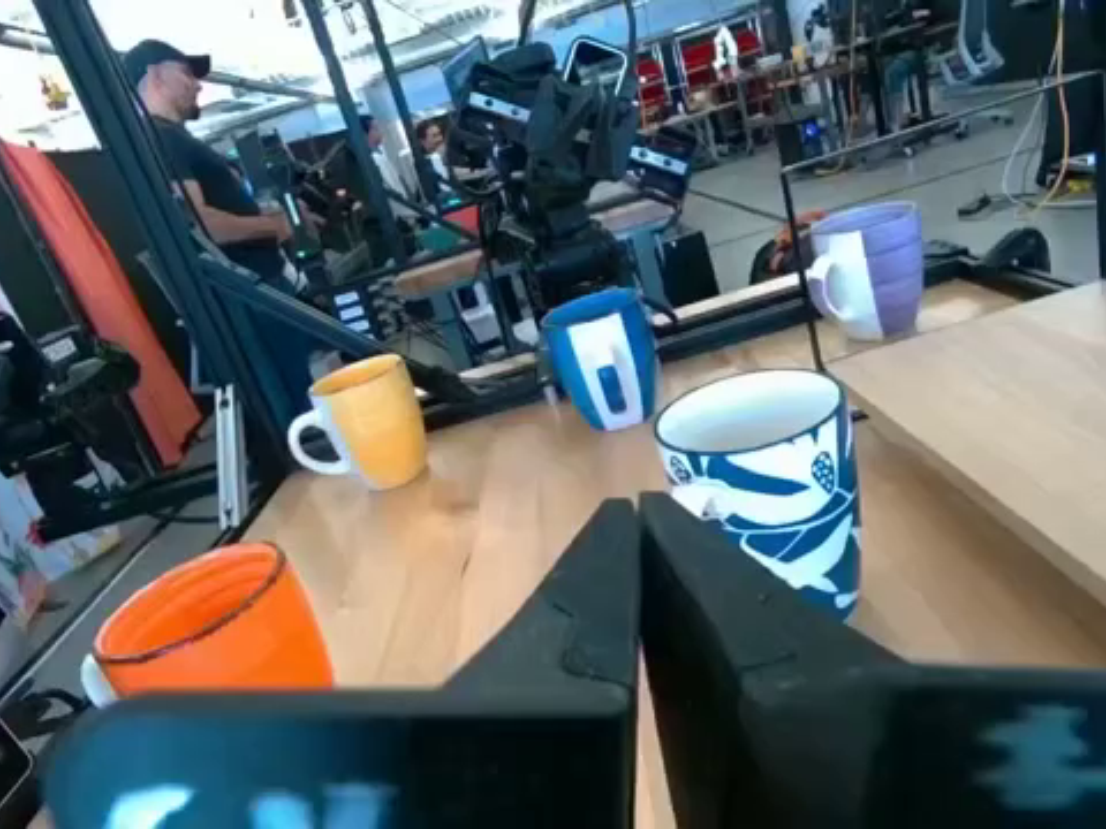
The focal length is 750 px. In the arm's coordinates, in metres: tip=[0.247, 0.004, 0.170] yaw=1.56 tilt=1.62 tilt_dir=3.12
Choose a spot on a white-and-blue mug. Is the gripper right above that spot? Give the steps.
White-and-blue mug: pixel (779, 491)
Spot straight below the gripper: below the picture
Gap right in the picture ≈ 0.057 m
Gap up in the picture ≈ 0.179 m
Picture right, in the arm's axes = (cos(yaw), sin(yaw)) = (cos(1.56), sin(1.56)) = (0.011, 1.000)
Picture up, in the arm's axes = (-sin(yaw), cos(yaw)) = (-1.000, 0.011)
Move = gap right × picture right + gap up × picture up = 0.057 × (0.011, 1.000) + 0.179 × (-1.000, 0.011) = (-0.178, 0.059) m
Target = tip + move = (0.247, 0.004) + (-0.178, 0.059) = (0.069, 0.063) m
Distance to move = √((-0.178)² + 0.059²) = 0.188 m
Lined up (within 0.02 m)? 0.188 ≥ 0.02, so no
